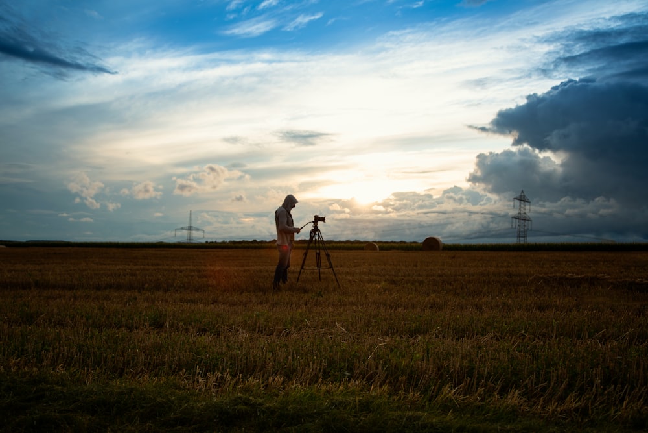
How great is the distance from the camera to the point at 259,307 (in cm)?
1218

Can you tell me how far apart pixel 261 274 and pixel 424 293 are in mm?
7691

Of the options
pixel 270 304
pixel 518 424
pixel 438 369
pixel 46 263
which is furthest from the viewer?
pixel 46 263

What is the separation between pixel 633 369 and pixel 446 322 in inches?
147

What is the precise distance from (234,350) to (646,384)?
572 cm

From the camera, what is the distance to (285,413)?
5.38 metres

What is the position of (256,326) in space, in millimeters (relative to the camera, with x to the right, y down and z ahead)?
(-1337, 2162, 9836)

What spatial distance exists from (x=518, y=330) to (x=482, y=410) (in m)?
4.63

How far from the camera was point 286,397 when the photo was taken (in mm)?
5723

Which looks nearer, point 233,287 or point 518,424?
point 518,424

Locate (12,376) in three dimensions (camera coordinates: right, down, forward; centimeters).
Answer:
(-393, 202, 628)

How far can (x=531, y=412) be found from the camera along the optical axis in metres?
5.69

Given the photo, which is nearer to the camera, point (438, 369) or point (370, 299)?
point (438, 369)

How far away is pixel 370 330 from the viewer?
30.8ft

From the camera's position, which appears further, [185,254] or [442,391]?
[185,254]

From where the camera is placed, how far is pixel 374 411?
5.52 meters

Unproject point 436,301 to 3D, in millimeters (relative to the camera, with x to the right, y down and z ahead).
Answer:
(3015, 2277, 13359)

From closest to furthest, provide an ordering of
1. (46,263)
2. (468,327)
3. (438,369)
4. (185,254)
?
(438,369) → (468,327) → (46,263) → (185,254)

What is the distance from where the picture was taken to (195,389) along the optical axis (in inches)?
239

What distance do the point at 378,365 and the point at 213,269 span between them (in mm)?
18934

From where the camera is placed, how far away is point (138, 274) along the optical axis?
2025cm

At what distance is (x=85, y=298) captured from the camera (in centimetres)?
1400

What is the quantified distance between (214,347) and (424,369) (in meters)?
3.20
